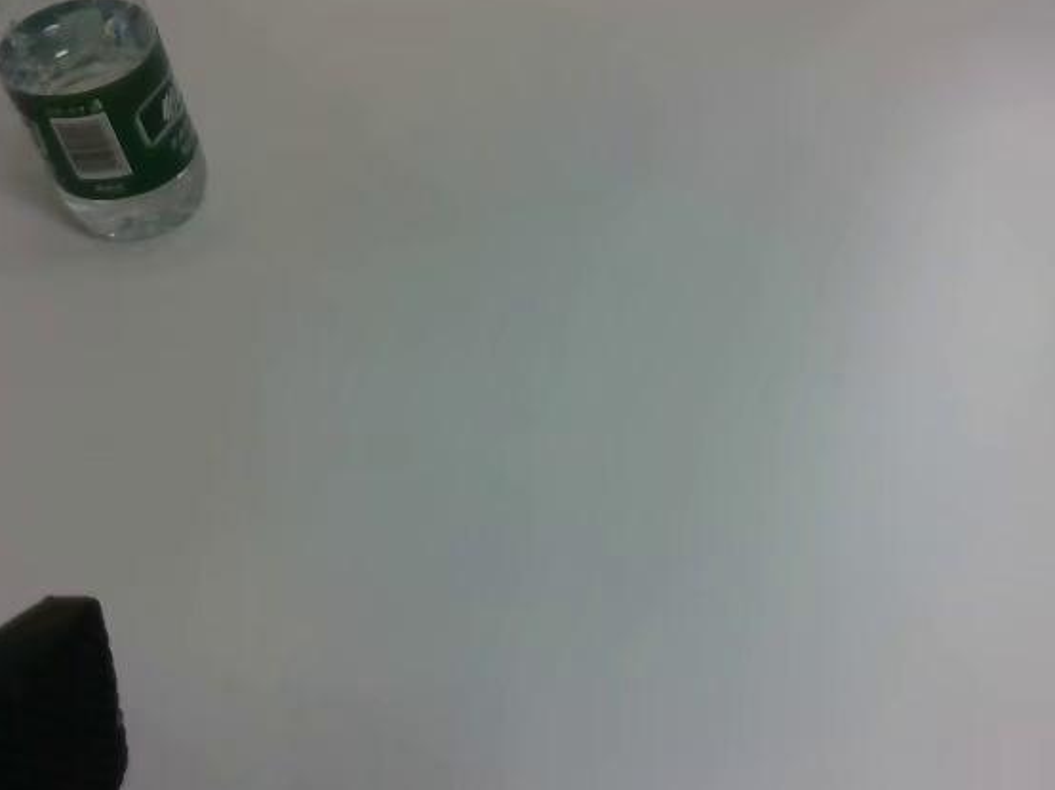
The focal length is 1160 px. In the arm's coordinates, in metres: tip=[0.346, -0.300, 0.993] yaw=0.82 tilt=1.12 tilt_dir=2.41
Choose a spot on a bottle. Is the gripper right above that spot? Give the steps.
Bottle: pixel (101, 113)
Spot straight below the gripper: below the picture
Gap right in the picture: about -0.172 m
Gap up in the picture: about 0.314 m
Picture right, in the arm's axes = (cos(yaw), sin(yaw)) = (cos(0.82), sin(0.82)) = (0.682, 0.731)
Picture up, in the arm's axes = (-sin(yaw), cos(yaw)) = (-0.731, 0.682)
Move = gap right * picture right + gap up * picture up = -0.172 * (0.682, 0.731) + 0.314 * (-0.731, 0.682) = (-0.347, 0.088) m
Target = tip + move = (0.346, -0.300) + (-0.347, 0.088) = (-0.001, -0.212) m
Length of the move = sqrt((-0.347)^2 + 0.088^2) = 0.358 m
Lined up (within 0.02 m)? 0.358 >= 0.02, so no
